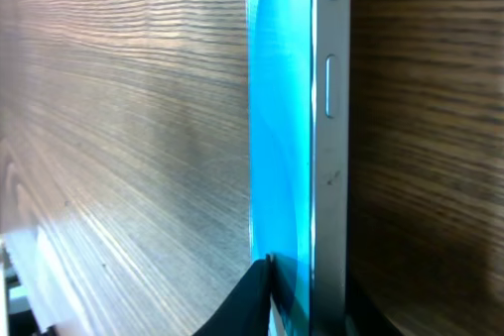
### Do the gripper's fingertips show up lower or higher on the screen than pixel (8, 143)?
In the picture, the gripper's fingertips appear lower than pixel (8, 143).

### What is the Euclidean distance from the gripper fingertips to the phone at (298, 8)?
My estimate: 7.1 centimetres.

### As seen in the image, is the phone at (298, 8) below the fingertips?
No.

